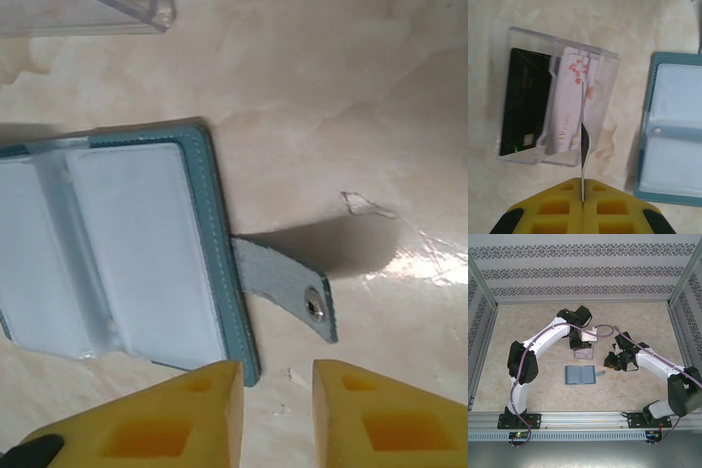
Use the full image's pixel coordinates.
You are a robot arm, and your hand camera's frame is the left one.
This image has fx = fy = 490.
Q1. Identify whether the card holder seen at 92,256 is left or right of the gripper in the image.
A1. Left

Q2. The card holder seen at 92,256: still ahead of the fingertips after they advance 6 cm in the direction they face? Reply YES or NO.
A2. YES

